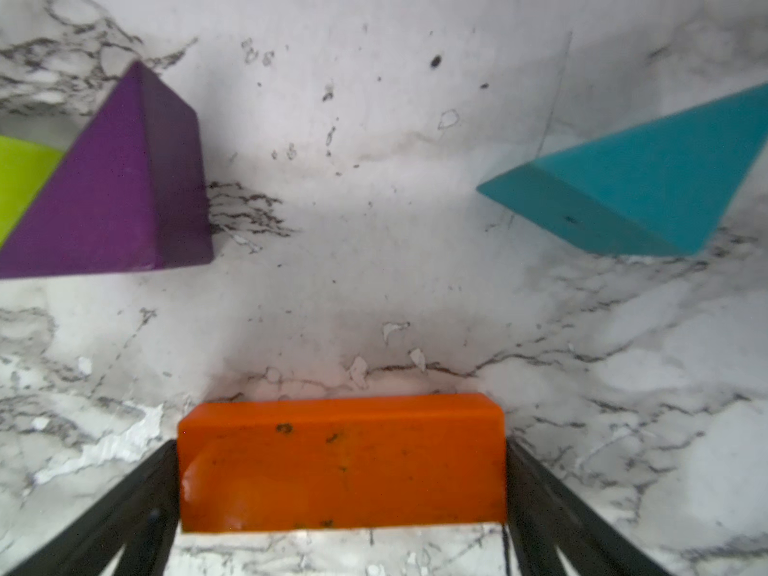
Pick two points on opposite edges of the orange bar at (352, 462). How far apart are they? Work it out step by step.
Physical span ~ 8.7 cm
Edge pixels: (180, 469), (505, 457)
Apparent span = sqrt((505 - 180)**2 + (469 - 457)**2) = 325 px
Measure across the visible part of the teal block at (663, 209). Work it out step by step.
Physical span ~ 2.9 cm
Edge pixels: (636, 126), (679, 255)
Apparent span = sqrt((679 - 636)**2 + (255 - 126)**2) = 136 px
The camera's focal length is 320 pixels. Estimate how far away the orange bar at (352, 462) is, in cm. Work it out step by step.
Depth = focal length * physical span / apparent span = 320 * 8.7 / 325 = 8.6 cm
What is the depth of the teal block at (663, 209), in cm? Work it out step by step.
Depth = focal length * physical span / apparent span = 320 * 2.9 / 136 = 6.8 cm
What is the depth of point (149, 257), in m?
0.07
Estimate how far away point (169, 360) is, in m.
0.10
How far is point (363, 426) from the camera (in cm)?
8.5
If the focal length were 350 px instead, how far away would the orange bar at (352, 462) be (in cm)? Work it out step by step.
Depth = focal length * physical span / apparent span = 350 * 8.7 / 325 = 9.4 cm
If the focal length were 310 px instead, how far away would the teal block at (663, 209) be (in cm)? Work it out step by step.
Depth = focal length * physical span / apparent span = 310 * 2.9 / 136 = 6.6 cm
